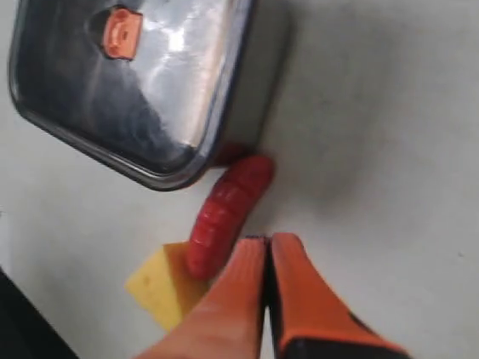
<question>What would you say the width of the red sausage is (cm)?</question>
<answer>About 2.9cm.</answer>
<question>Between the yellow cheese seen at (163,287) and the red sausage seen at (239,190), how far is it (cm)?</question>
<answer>About 8.8cm.</answer>
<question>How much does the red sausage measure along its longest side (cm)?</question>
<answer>About 9.1cm.</answer>
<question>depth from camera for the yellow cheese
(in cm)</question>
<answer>About 28.5cm.</answer>
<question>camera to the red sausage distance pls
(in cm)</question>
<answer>About 26.6cm.</answer>
